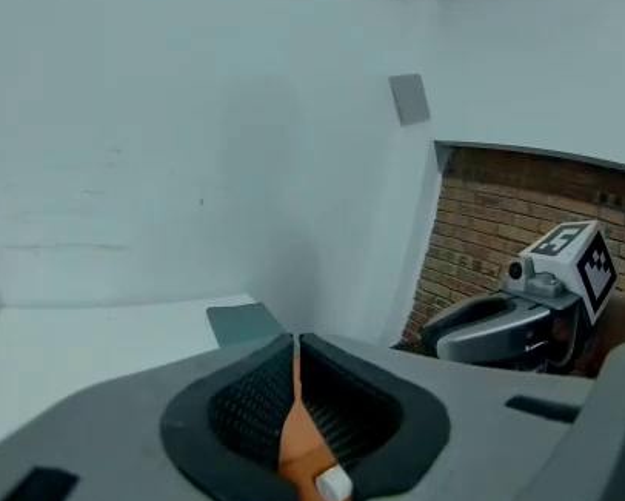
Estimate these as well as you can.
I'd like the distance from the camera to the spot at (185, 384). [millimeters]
~59 mm
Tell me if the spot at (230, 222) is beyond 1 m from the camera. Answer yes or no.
no
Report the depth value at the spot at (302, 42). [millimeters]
~528 mm
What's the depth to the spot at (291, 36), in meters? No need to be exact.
~0.50 m
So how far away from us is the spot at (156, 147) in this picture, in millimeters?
~400 mm
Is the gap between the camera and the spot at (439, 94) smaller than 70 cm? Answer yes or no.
no
